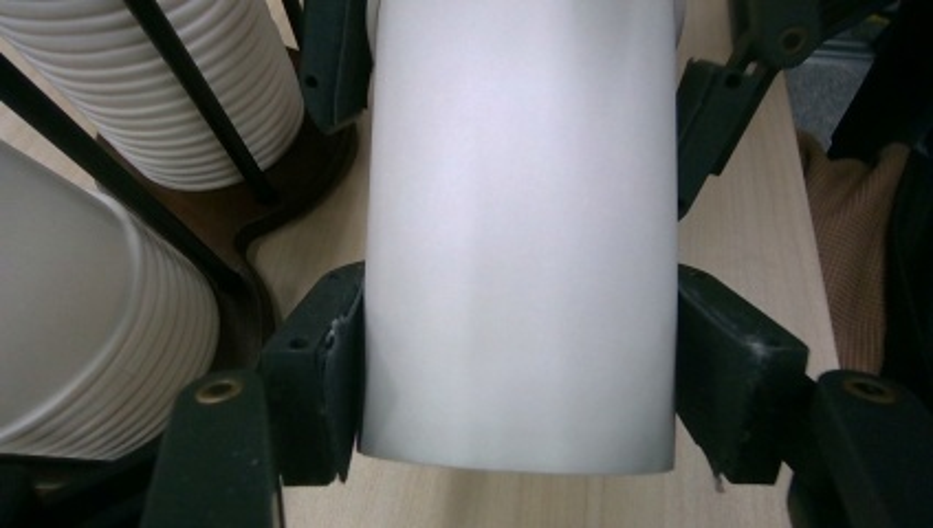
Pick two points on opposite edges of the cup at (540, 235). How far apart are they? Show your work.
True size ~ 5.1 cm
Opposite edges: (367, 232), (675, 238)
Apparent size = sqrt((675 - 367)**2 + (238 - 232)**2) = 308 px
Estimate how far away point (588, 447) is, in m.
0.066
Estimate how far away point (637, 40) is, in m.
0.074
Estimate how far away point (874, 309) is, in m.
0.232
